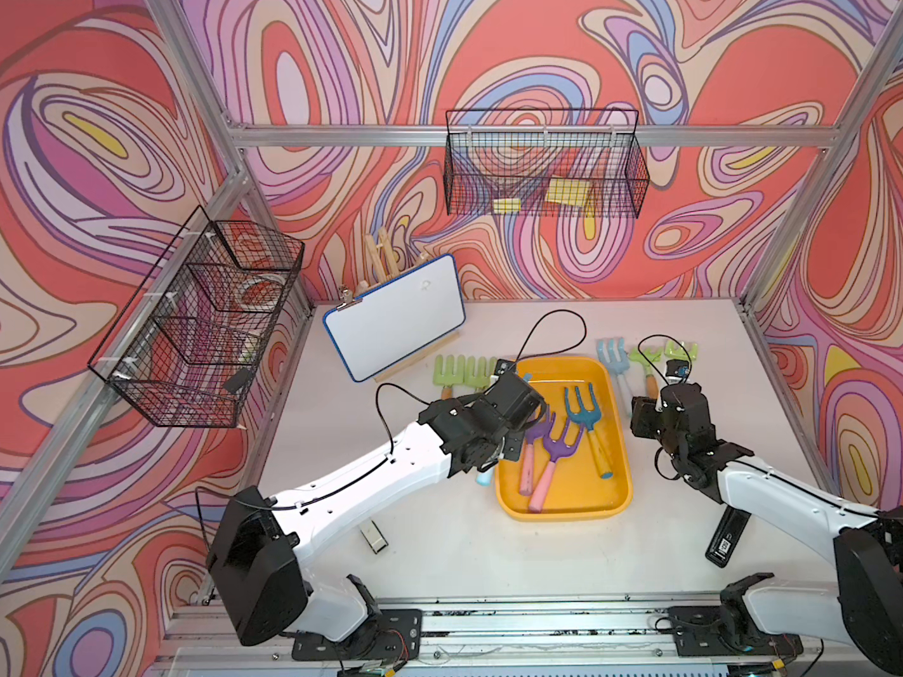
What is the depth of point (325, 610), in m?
0.55
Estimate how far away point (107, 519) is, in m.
0.66
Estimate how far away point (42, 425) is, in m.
0.56
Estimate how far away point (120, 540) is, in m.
0.68
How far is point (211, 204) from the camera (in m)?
0.87
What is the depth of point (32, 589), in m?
0.55
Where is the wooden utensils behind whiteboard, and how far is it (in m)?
(378, 261), 0.907 m
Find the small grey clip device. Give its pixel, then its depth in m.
(381, 544), 0.822 m
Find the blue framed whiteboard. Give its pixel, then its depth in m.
(408, 304), 0.928 m
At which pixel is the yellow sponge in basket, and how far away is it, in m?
(573, 192), 0.914 m
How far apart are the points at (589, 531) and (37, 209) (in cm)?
92.0
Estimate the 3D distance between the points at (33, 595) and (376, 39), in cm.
93.0
